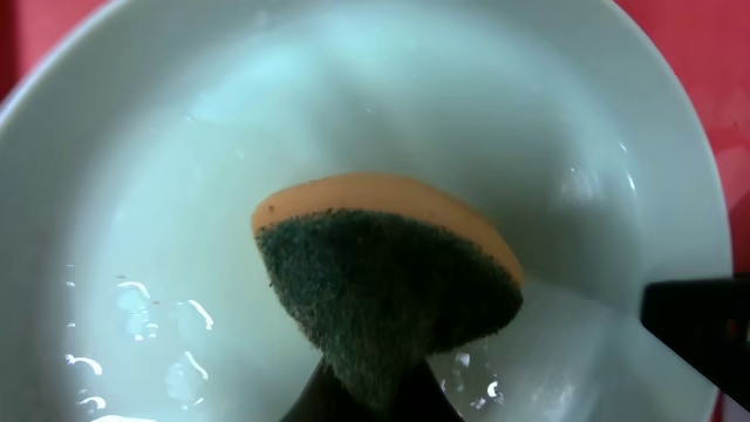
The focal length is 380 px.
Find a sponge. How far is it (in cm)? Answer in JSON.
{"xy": [394, 269], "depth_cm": 7.6}
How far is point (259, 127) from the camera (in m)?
0.093
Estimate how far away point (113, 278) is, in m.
0.090
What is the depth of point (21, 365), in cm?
8.4
